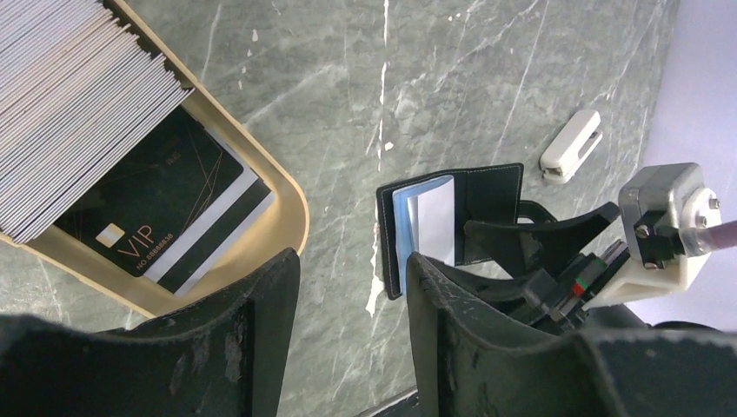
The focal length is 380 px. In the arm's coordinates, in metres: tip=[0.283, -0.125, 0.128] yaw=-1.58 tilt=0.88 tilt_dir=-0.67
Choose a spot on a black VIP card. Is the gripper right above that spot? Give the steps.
Black VIP card: pixel (177, 171)
Where the gripper would land: (250, 203)
Offset right in the picture ≈ -0.040 m
Offset up in the picture ≈ 0.024 m
Picture right, in the arm's axes = (cos(yaw), sin(yaw)) = (cos(-1.58), sin(-1.58)) = (-0.009, -1.000)
Picture up, in the arm's axes = (-sin(yaw), cos(yaw)) = (1.000, -0.009)
Move = offset right * picture right + offset up * picture up = -0.040 * (-0.009, -1.000) + 0.024 * (1.000, -0.009) = (0.024, 0.040) m
Goal = tip + move = (0.283, -0.125) + (0.024, 0.040) = (0.307, -0.085) m
Length of the move = sqrt(0.024^2 + 0.040^2) = 0.047 m
Lined up (within 0.02 m)? 0.047 >= 0.02, so no
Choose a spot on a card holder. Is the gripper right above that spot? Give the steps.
Card holder: pixel (487, 184)
Where the gripper would land: (250, 203)
Offset right in the picture ≈ 0.238 m
Offset up in the picture ≈ -0.008 m (as if seen from straight overhead; perspective puts the point's pixel above the landing spot)
Picture right, in the arm's axes = (cos(yaw), sin(yaw)) = (cos(-1.58), sin(-1.58)) = (-0.009, -1.000)
Picture up, in the arm's axes = (-sin(yaw), cos(yaw)) = (1.000, -0.009)
Move = offset right * picture right + offset up * picture up = 0.238 * (-0.009, -1.000) + (-0.008) * (1.000, -0.009) = (-0.010, -0.238) m
Goal = tip + move = (0.283, -0.125) + (-0.010, -0.238) = (0.273, -0.363) m
Length of the move = sqrt((-0.010)^2 + (-0.238)^2) = 0.238 m
Lined up (within 0.02 m)? 0.238 >= 0.02, so no
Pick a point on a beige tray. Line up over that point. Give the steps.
Beige tray: pixel (277, 232)
Where the gripper would land: (250, 203)
Offset right in the picture ≈ 0.014 m
Offset up in the picture ≈ -0.019 m
Picture right, in the arm's axes = (cos(yaw), sin(yaw)) = (cos(-1.58), sin(-1.58)) = (-0.009, -1.000)
Picture up, in the arm's axes = (-sin(yaw), cos(yaw)) = (1.000, -0.009)
Move = offset right * picture right + offset up * picture up = 0.014 * (-0.009, -1.000) + (-0.019) * (1.000, -0.009) = (-0.019, -0.014) m
Goal = tip + move = (0.283, -0.125) + (-0.019, -0.014) = (0.264, -0.139) m
Length of the move = sqrt((-0.019)^2 + (-0.014)^2) = 0.024 m
Lined up to begin with (within 0.02 m)? 0.024 >= 0.02, so no
